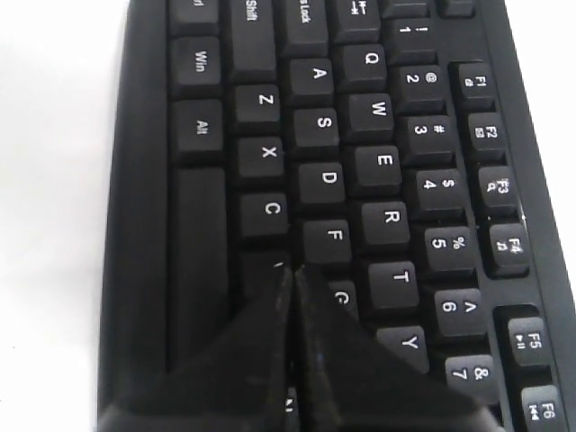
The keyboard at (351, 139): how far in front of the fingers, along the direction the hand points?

0.045 m.

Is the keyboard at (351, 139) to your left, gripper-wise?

No.

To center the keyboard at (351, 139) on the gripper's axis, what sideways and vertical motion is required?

Right: 0.020 m, up: 0.040 m.

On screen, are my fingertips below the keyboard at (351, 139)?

Yes.

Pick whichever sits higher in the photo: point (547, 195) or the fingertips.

Point (547, 195).

